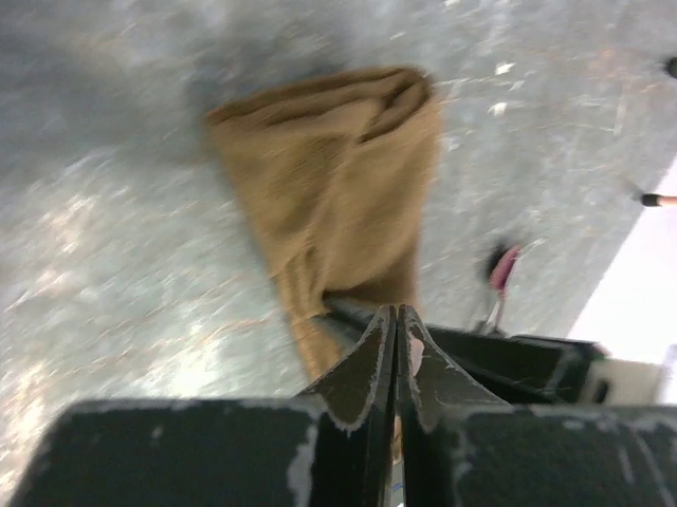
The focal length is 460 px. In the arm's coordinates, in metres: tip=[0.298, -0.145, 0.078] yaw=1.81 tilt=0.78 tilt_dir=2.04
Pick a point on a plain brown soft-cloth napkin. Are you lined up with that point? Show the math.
Plain brown soft-cloth napkin: at (327, 142)
Where the gripper would land if lowered vertically: (300, 238)
Offset right in the image ≈ 0.012 m
Offset up in the image ≈ 0.040 m
Image right, in the arm's axes = (cos(yaw), sin(yaw)) = (cos(1.81), sin(1.81)) = (-0.237, 0.972)
Image up, in the arm's axes = (-sin(yaw), cos(yaw)) = (-0.972, -0.237)
Move = offset right × image right + offset up × image up = 0.012 × (-0.237, 0.972) + 0.040 × (-0.972, -0.237) = (-0.042, 0.002) m
Goal = tip + move = (0.298, -0.145) + (-0.042, 0.002) = (0.256, -0.143) m
Distance to move = √((-0.042)² + 0.002²) = 0.042 m
Lined up (within 0.02 m)? 0.042 ≥ 0.02, so no
